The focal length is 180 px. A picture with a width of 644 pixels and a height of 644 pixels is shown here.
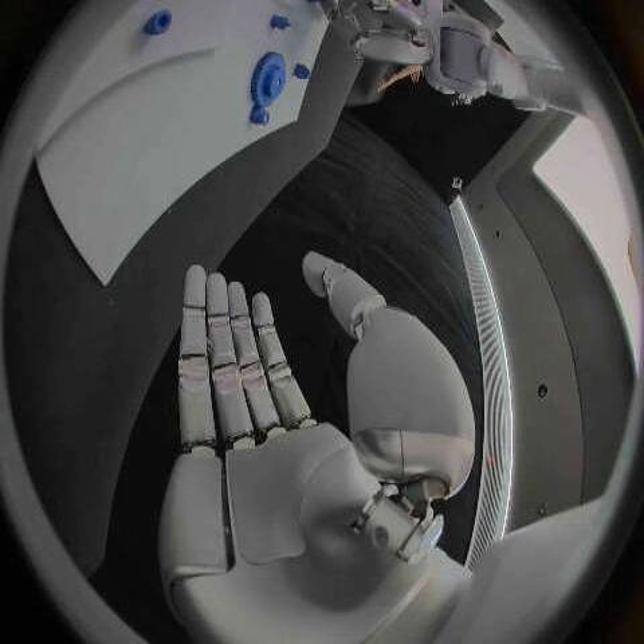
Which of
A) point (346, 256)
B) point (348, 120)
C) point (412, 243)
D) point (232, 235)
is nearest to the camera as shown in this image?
point (232, 235)

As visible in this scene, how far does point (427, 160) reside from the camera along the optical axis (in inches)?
75.60

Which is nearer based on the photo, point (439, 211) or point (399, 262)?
point (399, 262)

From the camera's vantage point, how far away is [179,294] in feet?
0.73

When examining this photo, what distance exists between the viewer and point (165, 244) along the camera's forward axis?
0.15 metres

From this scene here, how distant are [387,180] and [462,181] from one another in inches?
70.54

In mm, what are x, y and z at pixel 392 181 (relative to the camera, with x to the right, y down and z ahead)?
(708, -1061, 1443)

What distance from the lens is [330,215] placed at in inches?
37.07

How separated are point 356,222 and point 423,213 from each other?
1021 millimetres

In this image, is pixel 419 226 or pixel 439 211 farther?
pixel 439 211

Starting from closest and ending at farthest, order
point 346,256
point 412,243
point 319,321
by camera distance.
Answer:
point 319,321 < point 346,256 < point 412,243

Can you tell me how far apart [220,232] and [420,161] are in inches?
114.53

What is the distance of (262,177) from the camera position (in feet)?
1.01

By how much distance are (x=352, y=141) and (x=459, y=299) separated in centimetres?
155.8

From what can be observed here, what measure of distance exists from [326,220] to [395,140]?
206.6cm

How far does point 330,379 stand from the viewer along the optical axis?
0.65m

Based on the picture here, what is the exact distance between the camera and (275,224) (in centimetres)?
78.7

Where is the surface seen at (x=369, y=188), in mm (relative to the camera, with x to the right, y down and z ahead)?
(396, -815, 1215)

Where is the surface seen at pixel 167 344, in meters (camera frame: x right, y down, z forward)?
(-0.248, 0.031, 0.234)

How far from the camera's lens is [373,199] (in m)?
1.18

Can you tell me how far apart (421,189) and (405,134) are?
749 millimetres

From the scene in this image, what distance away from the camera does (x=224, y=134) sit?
14.8 centimetres
